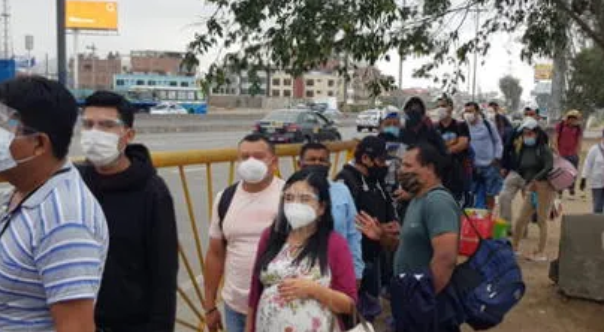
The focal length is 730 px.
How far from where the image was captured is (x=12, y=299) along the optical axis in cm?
189

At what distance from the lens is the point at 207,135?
30092mm

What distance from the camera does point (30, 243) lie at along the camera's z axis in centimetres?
184

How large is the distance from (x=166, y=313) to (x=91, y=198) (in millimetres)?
764

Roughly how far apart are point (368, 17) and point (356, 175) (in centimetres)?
169

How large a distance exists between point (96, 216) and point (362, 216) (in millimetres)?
2479

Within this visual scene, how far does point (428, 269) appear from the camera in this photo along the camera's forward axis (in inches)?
137

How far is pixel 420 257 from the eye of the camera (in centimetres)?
357

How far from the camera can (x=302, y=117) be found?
85.3 feet

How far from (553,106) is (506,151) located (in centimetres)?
840

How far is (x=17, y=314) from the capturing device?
191cm

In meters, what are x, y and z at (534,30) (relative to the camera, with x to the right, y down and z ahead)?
(2.51, -1.46, 7.81)

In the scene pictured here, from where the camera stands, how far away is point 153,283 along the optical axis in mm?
2607

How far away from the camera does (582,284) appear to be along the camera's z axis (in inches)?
262

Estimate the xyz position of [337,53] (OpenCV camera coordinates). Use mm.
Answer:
(304, -967, 6273)

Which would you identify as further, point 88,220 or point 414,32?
point 414,32

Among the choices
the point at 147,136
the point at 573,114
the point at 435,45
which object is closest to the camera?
the point at 435,45

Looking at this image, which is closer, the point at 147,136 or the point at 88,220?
the point at 88,220

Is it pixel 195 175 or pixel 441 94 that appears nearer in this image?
pixel 441 94

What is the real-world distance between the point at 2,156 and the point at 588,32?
6.08m

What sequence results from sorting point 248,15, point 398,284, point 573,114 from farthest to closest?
point 573,114 → point 248,15 → point 398,284

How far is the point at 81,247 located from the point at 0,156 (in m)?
0.32

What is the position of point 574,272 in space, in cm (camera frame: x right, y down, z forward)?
(256, 100, 669)
